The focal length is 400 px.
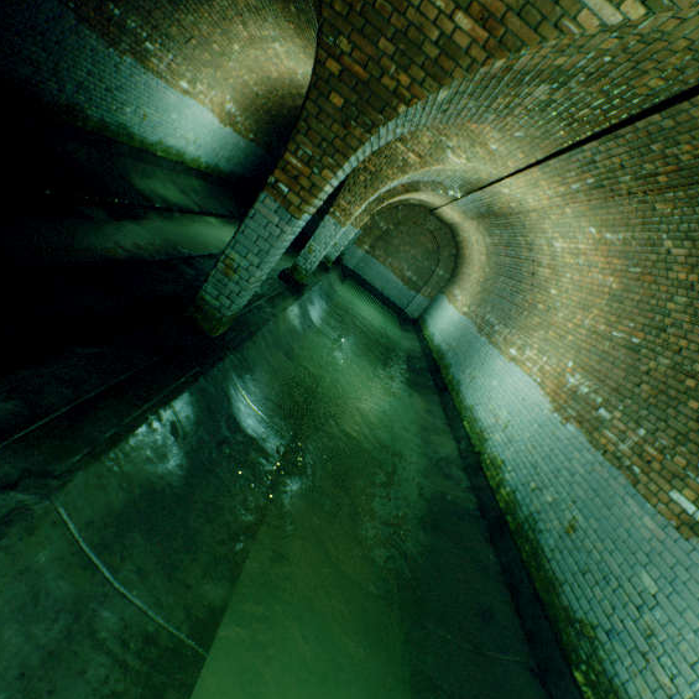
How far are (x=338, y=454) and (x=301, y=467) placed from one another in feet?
2.94

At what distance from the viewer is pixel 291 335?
7.27 metres

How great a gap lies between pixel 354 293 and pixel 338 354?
7915 mm

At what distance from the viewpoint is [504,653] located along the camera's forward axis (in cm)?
394

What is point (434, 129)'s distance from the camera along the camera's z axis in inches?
269

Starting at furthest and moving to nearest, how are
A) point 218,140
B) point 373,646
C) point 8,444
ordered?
point 218,140 > point 373,646 > point 8,444

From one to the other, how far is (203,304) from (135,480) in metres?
2.00

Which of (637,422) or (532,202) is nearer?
(637,422)

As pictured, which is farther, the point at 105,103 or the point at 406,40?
the point at 105,103

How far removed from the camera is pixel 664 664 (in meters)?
3.21

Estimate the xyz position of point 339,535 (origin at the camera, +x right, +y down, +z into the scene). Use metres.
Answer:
(-0.11, 1.96, 4.28)

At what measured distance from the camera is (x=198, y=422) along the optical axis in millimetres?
3718

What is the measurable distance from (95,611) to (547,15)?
4505 mm

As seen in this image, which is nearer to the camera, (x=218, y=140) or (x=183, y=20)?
(x=183, y=20)

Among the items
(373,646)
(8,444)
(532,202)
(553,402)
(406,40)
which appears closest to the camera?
(8,444)

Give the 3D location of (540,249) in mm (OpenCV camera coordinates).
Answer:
(3998, -2114, 8222)

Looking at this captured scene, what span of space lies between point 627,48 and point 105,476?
14.8ft

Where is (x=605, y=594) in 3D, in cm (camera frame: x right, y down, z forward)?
(248, 237, 392)

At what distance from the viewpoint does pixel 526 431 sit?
6.51m

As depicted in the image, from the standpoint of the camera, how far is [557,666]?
3787 millimetres

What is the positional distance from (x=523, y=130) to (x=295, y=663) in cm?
577

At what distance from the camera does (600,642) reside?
370 centimetres

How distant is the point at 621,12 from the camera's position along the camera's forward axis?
232 centimetres
